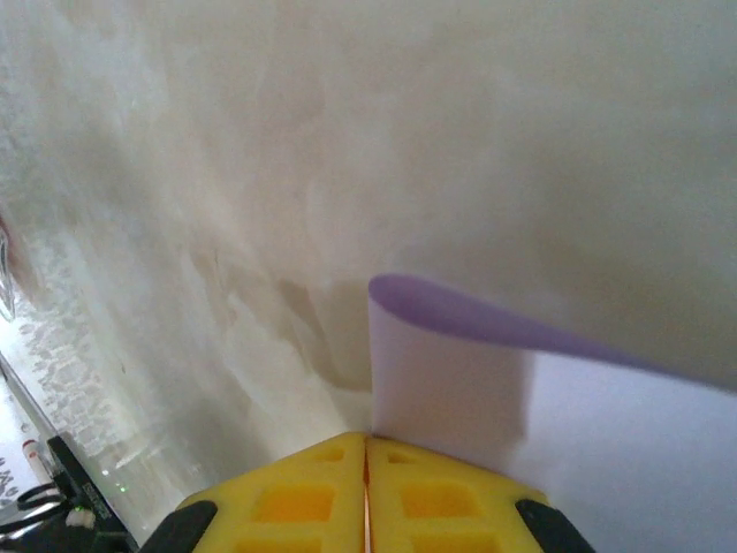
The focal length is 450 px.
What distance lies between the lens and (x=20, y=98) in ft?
0.542

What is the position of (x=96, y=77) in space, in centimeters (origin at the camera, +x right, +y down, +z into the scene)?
(-7.2, -5.4, 11.9)

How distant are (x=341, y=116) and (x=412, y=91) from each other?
0.045 ft

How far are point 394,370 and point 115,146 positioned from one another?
0.102m

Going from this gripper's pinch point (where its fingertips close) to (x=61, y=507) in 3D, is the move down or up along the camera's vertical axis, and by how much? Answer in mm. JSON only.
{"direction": "down", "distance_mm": 152}

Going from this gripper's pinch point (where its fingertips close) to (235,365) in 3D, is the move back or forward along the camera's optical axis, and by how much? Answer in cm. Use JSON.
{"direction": "forward", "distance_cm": 2.8}

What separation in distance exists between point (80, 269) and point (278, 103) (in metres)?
0.158

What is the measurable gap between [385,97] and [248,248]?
1.93 inches

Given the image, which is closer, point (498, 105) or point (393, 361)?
point (498, 105)

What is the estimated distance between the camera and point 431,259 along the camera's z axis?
0.066m

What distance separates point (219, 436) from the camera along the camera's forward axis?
147mm

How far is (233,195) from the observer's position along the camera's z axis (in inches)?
3.73

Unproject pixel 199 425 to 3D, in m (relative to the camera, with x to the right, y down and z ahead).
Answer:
(-0.059, 0.050, 0.156)

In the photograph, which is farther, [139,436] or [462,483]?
[139,436]

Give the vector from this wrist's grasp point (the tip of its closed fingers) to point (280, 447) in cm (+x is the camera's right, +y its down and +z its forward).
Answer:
(-2.4, 0.9, 2.7)

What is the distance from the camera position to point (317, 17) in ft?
0.213

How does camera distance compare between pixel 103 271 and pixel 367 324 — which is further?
pixel 103 271

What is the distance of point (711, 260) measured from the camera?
0.044 m

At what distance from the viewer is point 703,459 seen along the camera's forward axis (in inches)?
1.99

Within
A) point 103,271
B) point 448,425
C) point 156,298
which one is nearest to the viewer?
point 448,425

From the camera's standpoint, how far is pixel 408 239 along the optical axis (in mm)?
68

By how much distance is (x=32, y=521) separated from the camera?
35.3cm

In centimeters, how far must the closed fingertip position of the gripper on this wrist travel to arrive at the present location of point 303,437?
2.4

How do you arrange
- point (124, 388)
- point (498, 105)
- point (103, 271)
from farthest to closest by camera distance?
1. point (124, 388)
2. point (103, 271)
3. point (498, 105)

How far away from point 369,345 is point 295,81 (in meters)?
0.046

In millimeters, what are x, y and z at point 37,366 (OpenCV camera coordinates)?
(-273, 70, 369)

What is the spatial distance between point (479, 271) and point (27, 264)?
11.38 inches
